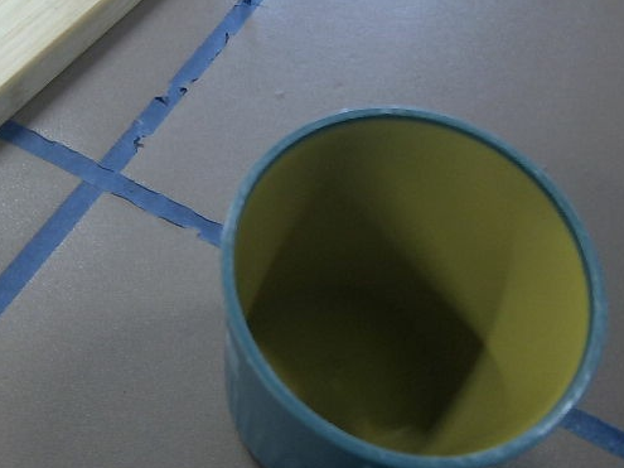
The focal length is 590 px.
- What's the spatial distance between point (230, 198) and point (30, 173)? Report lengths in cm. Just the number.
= 7.8
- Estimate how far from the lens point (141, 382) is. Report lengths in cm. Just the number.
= 19.4
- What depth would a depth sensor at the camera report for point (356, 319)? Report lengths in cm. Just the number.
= 21.2
